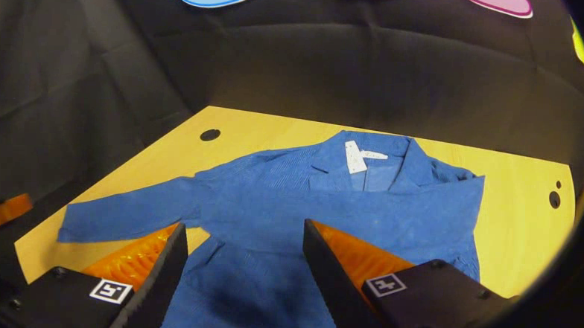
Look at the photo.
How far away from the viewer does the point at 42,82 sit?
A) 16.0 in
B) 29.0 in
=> A
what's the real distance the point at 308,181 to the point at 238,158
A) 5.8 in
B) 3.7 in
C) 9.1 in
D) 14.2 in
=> A
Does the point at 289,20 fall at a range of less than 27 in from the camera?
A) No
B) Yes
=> B
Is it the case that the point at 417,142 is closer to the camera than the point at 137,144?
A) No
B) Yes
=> B
